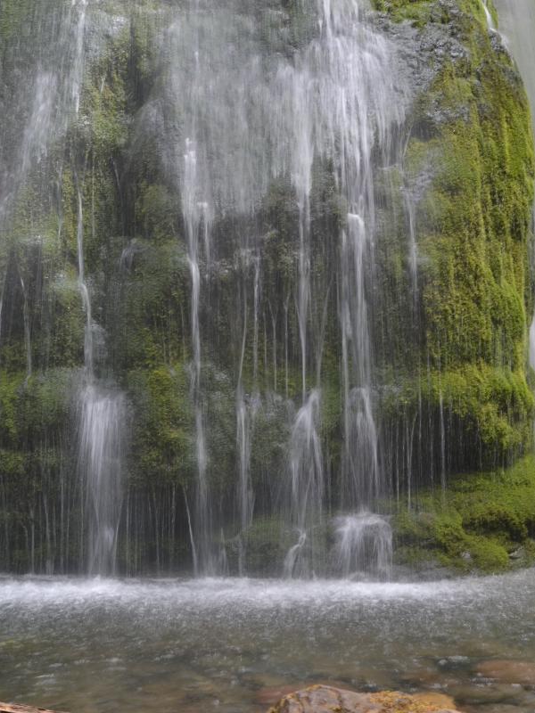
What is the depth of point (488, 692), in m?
3.682
